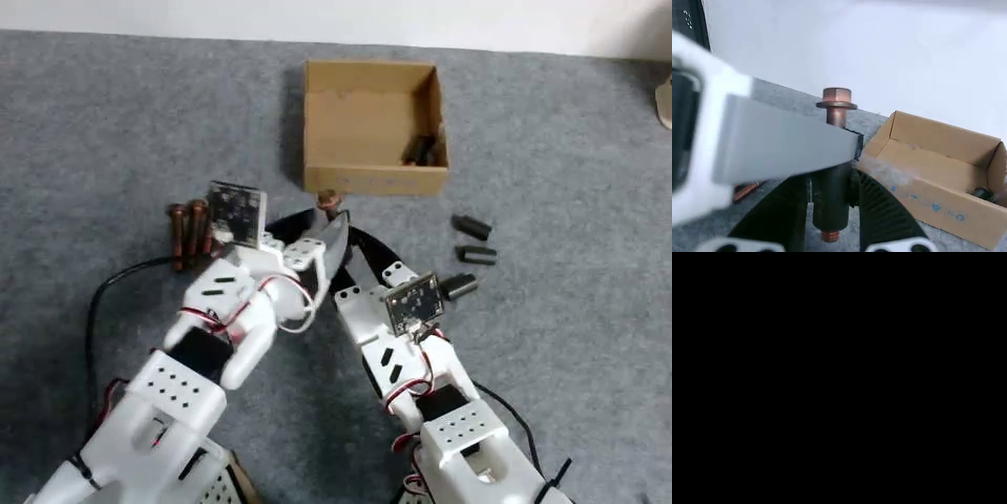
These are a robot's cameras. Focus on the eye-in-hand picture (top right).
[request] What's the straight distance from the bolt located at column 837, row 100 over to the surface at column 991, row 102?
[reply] 0.362 m
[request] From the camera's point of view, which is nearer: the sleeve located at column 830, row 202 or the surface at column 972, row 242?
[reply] The sleeve located at column 830, row 202
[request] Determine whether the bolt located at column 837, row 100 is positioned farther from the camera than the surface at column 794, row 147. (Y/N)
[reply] Y
